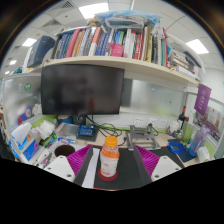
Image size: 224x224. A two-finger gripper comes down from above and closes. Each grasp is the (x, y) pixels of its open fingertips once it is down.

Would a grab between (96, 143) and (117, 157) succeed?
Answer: No

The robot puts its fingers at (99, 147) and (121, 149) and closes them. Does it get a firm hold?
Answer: Yes

